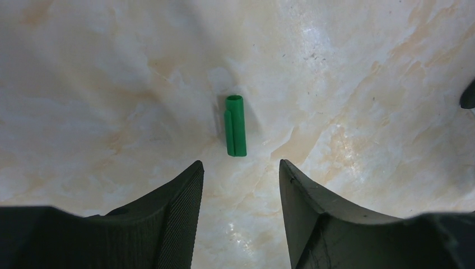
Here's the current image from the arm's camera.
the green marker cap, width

0.5 inches

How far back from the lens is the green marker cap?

6.0 inches

